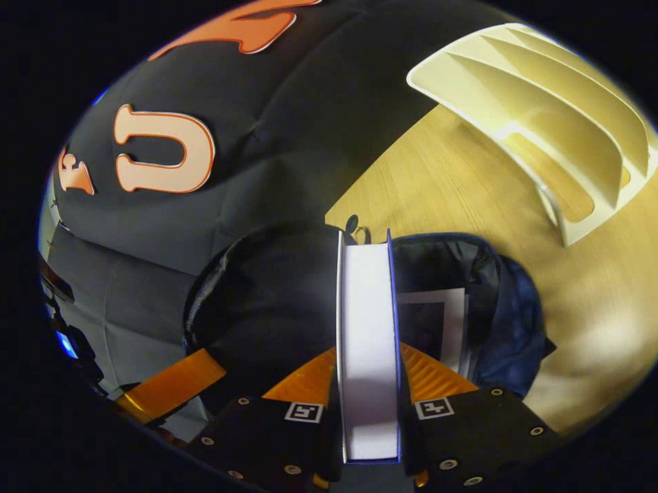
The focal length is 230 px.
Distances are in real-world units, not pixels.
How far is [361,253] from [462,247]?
0.148 meters

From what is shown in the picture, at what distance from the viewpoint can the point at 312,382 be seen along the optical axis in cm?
9.0

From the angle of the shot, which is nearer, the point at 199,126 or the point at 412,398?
the point at 412,398

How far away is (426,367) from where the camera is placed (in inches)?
3.66

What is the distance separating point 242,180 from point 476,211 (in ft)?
1.583

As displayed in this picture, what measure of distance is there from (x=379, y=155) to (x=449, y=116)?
20.6 cm

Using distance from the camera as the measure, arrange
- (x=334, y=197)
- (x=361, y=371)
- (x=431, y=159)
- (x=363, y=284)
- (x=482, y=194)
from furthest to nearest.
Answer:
(x=334, y=197)
(x=431, y=159)
(x=482, y=194)
(x=363, y=284)
(x=361, y=371)

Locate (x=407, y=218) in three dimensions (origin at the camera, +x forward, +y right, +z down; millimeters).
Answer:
(382, 143, -61)

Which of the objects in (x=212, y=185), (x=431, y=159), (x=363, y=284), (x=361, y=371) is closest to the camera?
(x=361, y=371)

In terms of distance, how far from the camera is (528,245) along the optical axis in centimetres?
17.9

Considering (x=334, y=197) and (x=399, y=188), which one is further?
(x=334, y=197)

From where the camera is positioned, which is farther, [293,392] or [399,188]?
[399,188]

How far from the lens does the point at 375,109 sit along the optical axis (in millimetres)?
391

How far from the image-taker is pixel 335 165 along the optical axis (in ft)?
1.579

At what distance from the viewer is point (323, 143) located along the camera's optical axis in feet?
1.386

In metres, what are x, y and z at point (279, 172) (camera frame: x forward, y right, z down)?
(0.471, -0.117, -0.193)

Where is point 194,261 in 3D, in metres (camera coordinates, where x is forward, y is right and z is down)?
(0.637, -0.458, 0.052)

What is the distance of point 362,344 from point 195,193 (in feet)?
1.820

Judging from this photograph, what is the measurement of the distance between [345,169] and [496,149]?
34.5 centimetres

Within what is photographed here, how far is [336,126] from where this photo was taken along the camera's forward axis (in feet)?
1.316

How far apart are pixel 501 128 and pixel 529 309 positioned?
29.1cm

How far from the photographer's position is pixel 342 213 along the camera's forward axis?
0.589 metres

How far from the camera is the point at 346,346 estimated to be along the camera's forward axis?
0.360 ft
